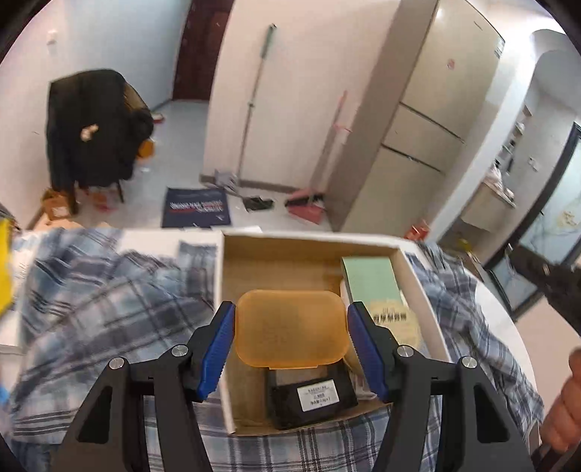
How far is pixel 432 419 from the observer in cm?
16.3

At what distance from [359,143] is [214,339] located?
1.419m

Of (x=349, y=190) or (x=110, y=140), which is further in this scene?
(x=349, y=190)

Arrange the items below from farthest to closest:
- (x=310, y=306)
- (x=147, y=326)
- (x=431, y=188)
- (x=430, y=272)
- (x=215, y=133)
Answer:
(x=215, y=133) > (x=431, y=188) > (x=430, y=272) > (x=147, y=326) > (x=310, y=306)

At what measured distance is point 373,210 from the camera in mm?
1327

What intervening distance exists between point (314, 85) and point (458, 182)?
117.2cm

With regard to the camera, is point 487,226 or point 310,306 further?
point 487,226

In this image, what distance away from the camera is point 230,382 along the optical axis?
0.526 feet

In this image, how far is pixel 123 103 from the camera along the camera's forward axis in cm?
77.2

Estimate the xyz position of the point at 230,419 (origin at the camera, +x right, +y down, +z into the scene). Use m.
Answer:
(-0.039, 0.117, 0.110)

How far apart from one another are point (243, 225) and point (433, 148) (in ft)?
3.943

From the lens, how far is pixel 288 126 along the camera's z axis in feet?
4.531

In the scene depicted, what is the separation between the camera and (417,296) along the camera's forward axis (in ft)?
0.828

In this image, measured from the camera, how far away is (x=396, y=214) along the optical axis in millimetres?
1363

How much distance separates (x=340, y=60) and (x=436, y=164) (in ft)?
2.791

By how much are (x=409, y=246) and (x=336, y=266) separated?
20.1cm

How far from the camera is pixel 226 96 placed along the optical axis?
1.196 m

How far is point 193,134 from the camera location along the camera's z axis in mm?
2191

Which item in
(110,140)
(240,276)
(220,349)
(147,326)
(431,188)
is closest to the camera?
(220,349)

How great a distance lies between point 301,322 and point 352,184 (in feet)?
4.332

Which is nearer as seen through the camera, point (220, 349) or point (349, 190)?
point (220, 349)

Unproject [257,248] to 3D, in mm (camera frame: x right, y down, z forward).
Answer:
(-35, 13, 247)

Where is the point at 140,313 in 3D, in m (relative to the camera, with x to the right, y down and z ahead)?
(-0.135, 0.067, 0.166)
